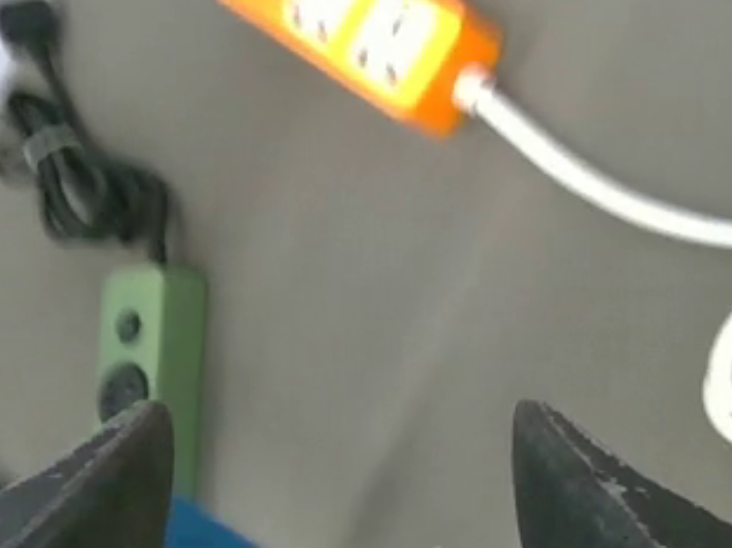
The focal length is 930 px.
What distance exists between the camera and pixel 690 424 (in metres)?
0.315

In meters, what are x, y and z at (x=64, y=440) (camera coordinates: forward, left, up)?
(0.516, 0.169, -0.094)

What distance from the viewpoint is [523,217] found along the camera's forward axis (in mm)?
370

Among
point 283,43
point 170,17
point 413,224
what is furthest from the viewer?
point 170,17

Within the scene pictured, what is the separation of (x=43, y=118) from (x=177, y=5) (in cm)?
10.5

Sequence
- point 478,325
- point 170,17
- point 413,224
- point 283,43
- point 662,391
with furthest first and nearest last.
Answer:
1. point 170,17
2. point 283,43
3. point 413,224
4. point 478,325
5. point 662,391

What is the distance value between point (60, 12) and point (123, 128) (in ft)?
0.406

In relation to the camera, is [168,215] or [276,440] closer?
[276,440]

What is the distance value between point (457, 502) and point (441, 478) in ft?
0.039

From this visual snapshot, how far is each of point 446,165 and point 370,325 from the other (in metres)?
0.077

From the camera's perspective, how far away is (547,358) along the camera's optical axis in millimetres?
351

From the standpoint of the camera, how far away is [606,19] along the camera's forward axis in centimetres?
36.6

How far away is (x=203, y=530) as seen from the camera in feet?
0.957

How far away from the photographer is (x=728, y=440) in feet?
1.004

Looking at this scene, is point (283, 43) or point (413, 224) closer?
point (413, 224)

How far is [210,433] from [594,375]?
198mm

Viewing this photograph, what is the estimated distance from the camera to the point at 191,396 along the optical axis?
0.448 m

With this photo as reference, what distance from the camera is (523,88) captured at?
0.382 metres

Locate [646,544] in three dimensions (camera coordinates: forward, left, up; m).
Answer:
(0.087, -0.027, -0.026)

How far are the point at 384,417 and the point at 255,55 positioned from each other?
0.210 m

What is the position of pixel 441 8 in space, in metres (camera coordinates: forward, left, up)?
(0.376, -0.031, 0.108)

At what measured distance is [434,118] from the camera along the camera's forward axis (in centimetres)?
38.8

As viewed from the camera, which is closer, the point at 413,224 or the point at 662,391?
the point at 662,391
